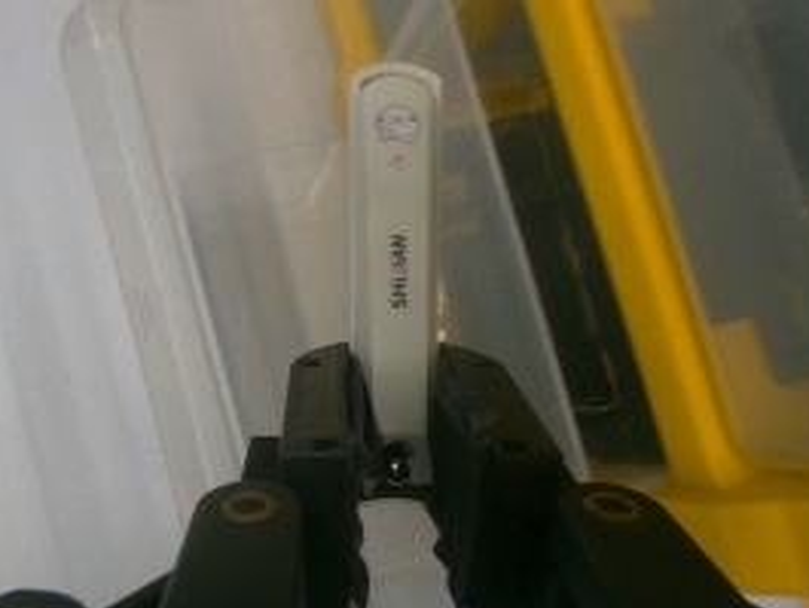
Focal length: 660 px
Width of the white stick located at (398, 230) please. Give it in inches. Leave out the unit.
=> 0.4
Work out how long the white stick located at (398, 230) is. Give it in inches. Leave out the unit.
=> 2.0
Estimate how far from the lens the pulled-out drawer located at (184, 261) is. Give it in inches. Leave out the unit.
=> 4.7
